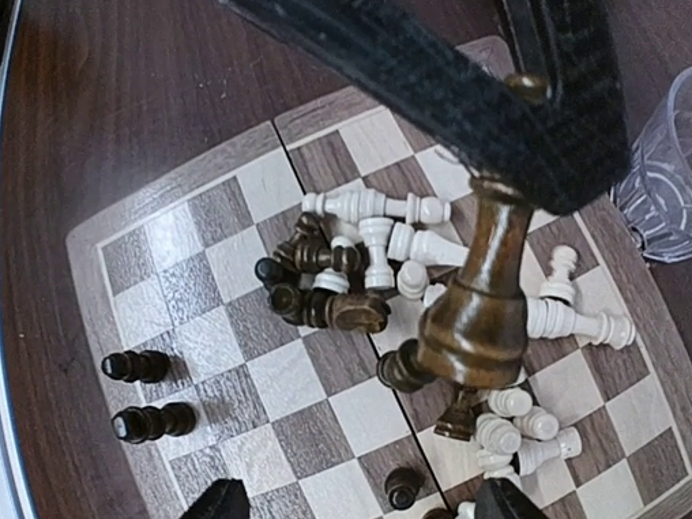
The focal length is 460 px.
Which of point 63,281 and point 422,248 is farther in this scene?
point 63,281

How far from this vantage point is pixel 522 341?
70mm

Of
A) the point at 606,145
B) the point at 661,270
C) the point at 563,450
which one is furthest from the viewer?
the point at 661,270

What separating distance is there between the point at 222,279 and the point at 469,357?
174 mm

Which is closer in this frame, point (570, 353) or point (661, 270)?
point (570, 353)

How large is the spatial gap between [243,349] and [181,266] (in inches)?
2.15

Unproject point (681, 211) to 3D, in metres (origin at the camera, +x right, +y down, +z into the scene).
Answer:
(0.147, -0.021, 0.165)

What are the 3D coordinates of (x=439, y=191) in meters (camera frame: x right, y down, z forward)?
(0.046, -0.033, 0.223)

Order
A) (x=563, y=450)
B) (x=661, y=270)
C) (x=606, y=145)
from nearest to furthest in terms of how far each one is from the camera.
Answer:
(x=606, y=145) → (x=563, y=450) → (x=661, y=270)

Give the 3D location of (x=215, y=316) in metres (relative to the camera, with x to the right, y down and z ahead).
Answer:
(-0.064, 0.028, 0.220)

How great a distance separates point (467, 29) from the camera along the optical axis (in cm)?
27.3

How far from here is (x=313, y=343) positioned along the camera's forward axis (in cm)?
21.2

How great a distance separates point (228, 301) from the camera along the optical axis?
22.1 centimetres

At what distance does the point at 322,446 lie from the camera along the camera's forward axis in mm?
200

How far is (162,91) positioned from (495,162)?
291 mm

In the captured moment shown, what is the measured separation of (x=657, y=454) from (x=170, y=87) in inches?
14.36

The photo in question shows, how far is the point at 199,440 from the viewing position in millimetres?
207

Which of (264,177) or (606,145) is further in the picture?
(264,177)

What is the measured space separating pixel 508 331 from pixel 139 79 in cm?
31.8

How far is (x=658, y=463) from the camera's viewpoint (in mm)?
178

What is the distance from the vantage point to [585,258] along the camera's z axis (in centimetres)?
20.7

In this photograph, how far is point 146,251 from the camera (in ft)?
0.77

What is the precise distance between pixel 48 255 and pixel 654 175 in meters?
0.35
